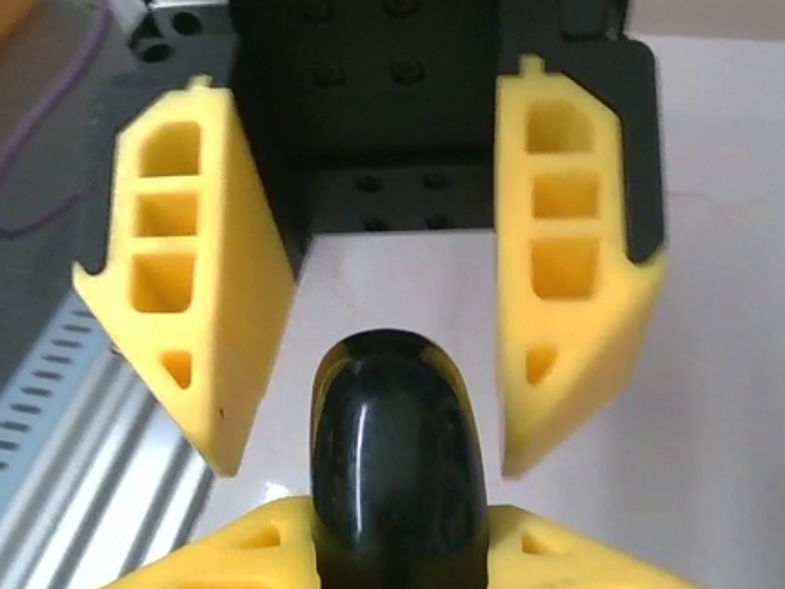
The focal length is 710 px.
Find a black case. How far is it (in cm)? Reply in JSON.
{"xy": [398, 435], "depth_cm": 7.5}
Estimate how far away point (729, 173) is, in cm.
45.6
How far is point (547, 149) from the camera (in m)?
0.125
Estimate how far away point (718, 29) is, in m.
0.623
